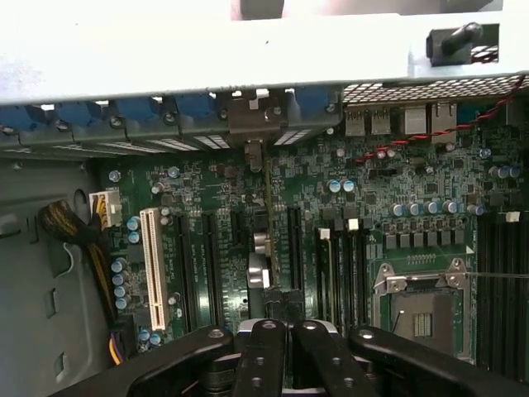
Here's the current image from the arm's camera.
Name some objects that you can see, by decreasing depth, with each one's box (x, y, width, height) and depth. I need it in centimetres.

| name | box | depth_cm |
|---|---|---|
| black memory slot | [490, 222, 15, 152] | 25.5 |
| black memory slot | [513, 221, 16, 160] | 24.9 |
| black memory slot | [500, 222, 18, 157] | 24.6 |
| green circuit board | [98, 122, 425, 240] | 24.2 |
| black memory slot | [476, 215, 17, 154] | 24.2 |
| black memory slot | [355, 223, 14, 102] | 24.2 |
| blue capacitor | [150, 333, 11, 13] | 23.7 |
| blue capacitor | [138, 328, 12, 14] | 23.6 |
| black memory slot | [174, 214, 24, 118] | 23.5 |
| black memory slot | [287, 206, 17, 85] | 23.5 |
| black memory slot | [342, 232, 13, 96] | 23.4 |
| blue capacitor | [115, 298, 13, 12] | 23.3 |
| blue capacitor | [111, 257, 17, 16] | 23.1 |
| blue capacitor | [327, 179, 14, 15] | 23.1 |
| black memory slot | [202, 211, 22, 115] | 23.0 |
| blue capacitor | [128, 232, 13, 12] | 22.8 |
| blue capacitor | [126, 216, 15, 16] | 22.8 |
| white expansion slot | [140, 208, 29, 122] | 22.2 |
| white power connector | [89, 189, 33, 38] | 21.3 |
| black yellow cable bundle | [38, 196, 79, 130] | 16.5 |

